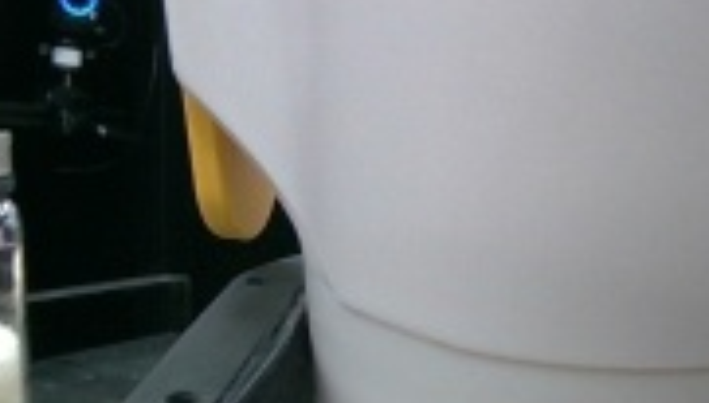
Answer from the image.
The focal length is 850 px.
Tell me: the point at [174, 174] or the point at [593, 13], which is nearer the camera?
The point at [593, 13] is nearer.
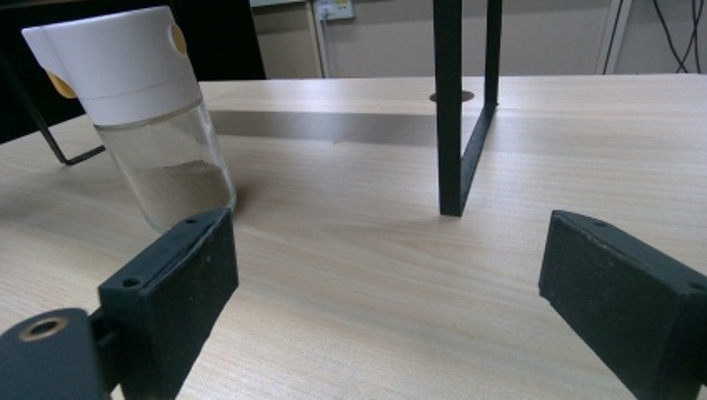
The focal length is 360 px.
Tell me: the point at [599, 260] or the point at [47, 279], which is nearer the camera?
The point at [599, 260] is nearer.
